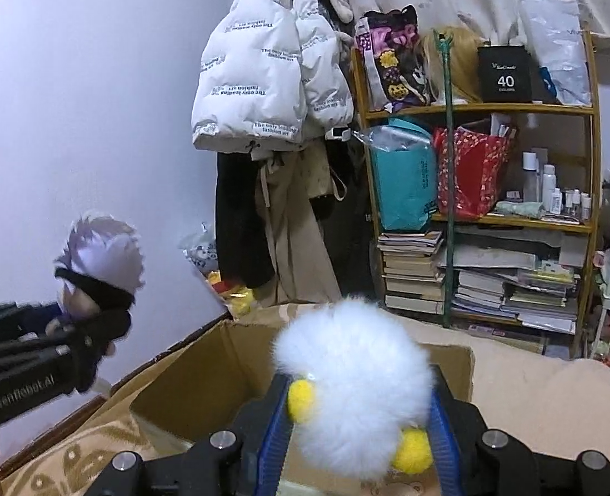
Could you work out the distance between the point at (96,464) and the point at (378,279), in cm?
101.8
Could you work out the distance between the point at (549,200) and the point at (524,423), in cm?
80.5
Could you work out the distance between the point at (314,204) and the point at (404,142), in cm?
38.5
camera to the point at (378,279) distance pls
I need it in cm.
116.9
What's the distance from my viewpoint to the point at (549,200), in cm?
80.8
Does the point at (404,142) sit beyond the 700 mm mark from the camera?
yes
